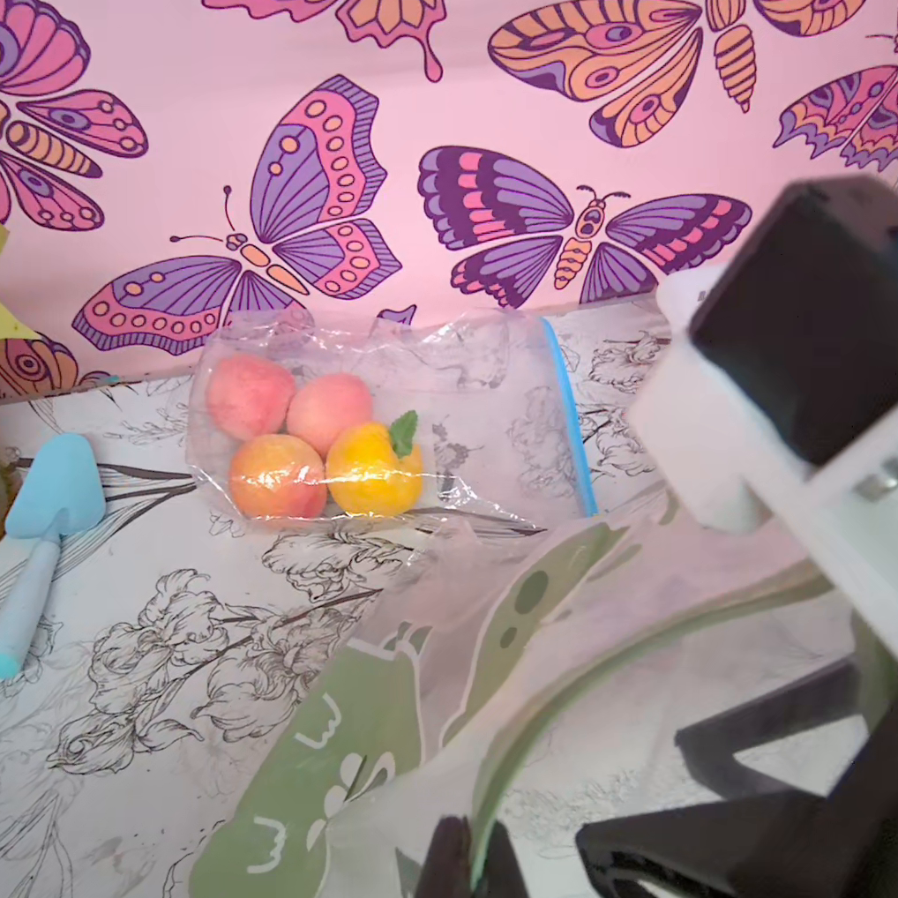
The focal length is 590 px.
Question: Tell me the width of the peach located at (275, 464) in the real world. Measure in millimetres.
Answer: 66 millimetres

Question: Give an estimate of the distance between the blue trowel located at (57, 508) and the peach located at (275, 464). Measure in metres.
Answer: 0.186 metres

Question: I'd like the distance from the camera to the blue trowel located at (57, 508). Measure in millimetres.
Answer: 457 millimetres

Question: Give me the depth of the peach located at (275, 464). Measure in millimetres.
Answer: 418 millimetres

